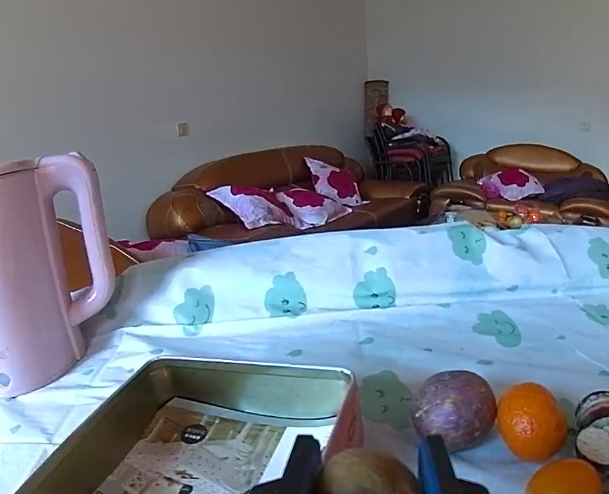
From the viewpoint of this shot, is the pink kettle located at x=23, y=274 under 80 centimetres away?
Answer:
yes
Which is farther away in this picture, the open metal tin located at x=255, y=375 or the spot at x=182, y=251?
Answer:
the spot at x=182, y=251
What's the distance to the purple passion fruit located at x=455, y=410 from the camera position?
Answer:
20.5 centimetres
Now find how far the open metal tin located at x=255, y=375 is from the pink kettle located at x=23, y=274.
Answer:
26.1 centimetres
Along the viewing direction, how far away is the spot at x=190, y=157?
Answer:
282.8 centimetres
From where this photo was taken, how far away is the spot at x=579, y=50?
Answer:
328.4 centimetres
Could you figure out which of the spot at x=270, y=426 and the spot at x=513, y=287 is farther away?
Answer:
the spot at x=513, y=287
